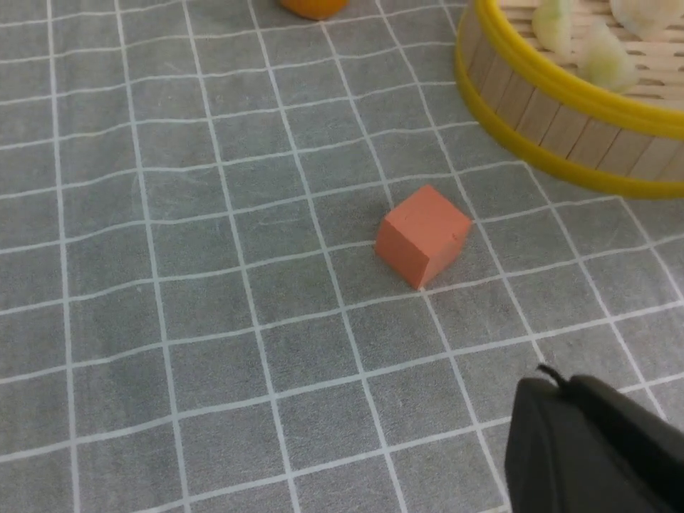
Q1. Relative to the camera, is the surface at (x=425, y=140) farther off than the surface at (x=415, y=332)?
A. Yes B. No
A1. A.

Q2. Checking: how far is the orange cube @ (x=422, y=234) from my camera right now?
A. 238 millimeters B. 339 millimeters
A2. B.

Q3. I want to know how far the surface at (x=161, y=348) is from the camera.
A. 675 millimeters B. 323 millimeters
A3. B.

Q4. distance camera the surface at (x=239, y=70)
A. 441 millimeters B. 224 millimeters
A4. A.

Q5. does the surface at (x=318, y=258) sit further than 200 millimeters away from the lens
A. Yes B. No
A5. A.

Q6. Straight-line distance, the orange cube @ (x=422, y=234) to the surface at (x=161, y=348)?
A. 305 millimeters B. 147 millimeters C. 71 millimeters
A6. B.

